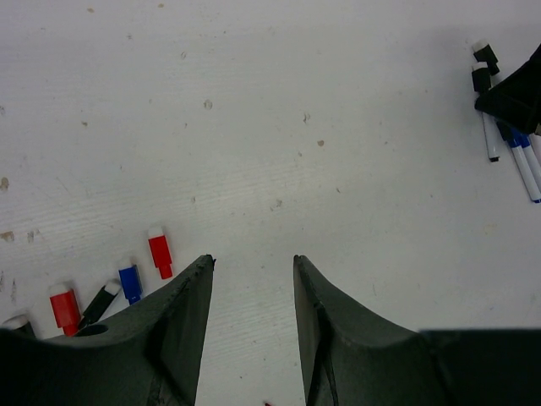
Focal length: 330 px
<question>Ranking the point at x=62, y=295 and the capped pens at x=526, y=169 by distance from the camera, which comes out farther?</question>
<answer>The capped pens at x=526, y=169, by depth.</answer>
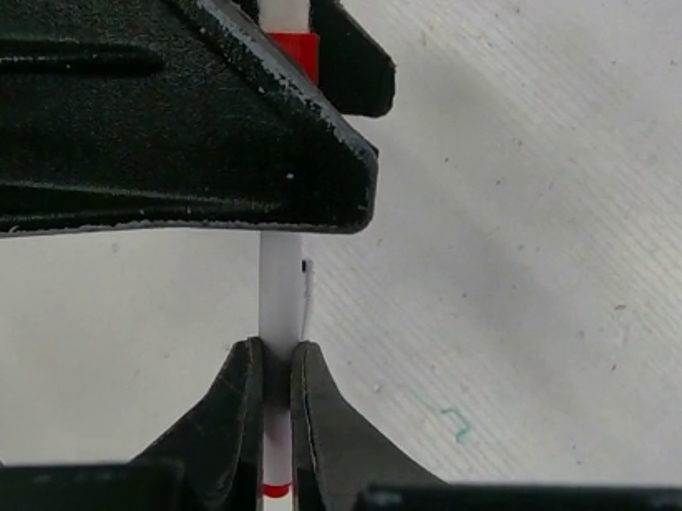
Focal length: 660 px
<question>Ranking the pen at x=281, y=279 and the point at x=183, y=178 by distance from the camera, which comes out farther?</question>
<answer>The pen at x=281, y=279, by depth.</answer>
